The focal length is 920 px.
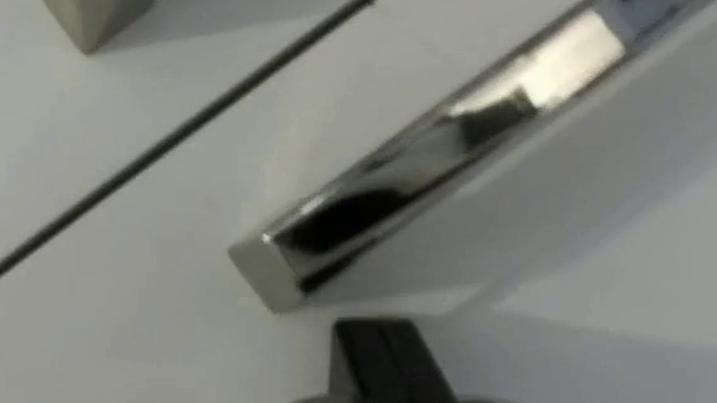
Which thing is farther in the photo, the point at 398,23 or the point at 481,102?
the point at 398,23

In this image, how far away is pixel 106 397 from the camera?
0.559ft

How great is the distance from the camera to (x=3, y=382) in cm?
16.8

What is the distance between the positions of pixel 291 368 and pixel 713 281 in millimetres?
82

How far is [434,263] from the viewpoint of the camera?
0.182 m

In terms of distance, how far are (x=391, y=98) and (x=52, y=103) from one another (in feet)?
0.211

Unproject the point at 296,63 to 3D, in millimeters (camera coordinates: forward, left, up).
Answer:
(178, 12, 26)

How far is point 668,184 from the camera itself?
0.188 meters

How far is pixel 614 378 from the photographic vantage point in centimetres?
18.6

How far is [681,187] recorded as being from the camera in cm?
18.8

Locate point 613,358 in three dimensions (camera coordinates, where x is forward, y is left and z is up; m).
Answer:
(0.186, -0.048, -0.030)

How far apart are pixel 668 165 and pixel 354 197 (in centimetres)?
6.7

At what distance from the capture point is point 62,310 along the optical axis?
170 millimetres

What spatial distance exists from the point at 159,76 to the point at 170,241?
1.24 inches

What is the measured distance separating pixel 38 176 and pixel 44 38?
1.04 inches

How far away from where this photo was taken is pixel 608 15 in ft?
0.521

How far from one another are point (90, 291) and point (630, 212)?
4.10 inches

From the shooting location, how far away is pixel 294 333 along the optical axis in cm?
17.5

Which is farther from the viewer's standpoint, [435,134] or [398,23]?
[398,23]

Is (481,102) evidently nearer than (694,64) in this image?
Yes

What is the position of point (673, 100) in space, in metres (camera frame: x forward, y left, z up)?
(0.188, -0.058, 0.018)
